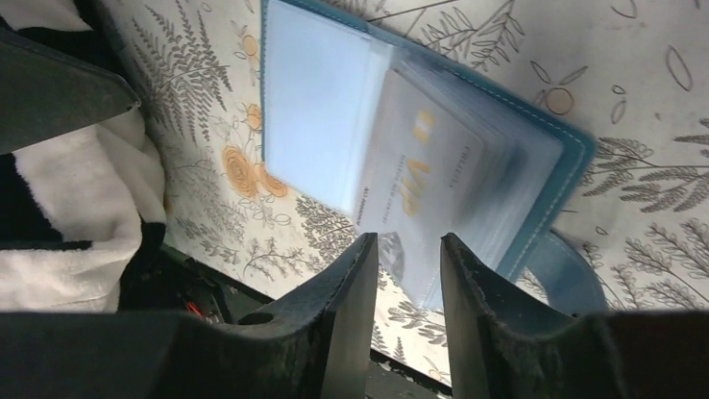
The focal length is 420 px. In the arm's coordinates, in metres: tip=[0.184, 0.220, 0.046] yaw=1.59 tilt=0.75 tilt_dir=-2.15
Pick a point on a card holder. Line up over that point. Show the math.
Card holder: at (336, 62)
Going straight down, the gripper lands at: (436, 220)
Gap right in the image ≈ -0.060 m
Gap up in the image ≈ 0.052 m
Image right, in the arm's axes = (cos(yaw), sin(yaw)) = (cos(1.59), sin(1.59)) = (-0.019, 1.000)
Image up, in the arm's axes = (-sin(yaw), cos(yaw)) = (-1.000, -0.019)
Move = gap right × image right + gap up × image up = -0.060 × (-0.019, 1.000) + 0.052 × (-1.000, -0.019) = (-0.051, -0.061) m
Goal = tip + move = (0.184, 0.220) + (-0.051, -0.061) = (0.133, 0.159) m
Distance to move = √((-0.051)² + (-0.061)²) = 0.080 m
Lined up already (within 0.02 m)? 0.080 ≥ 0.02, so no
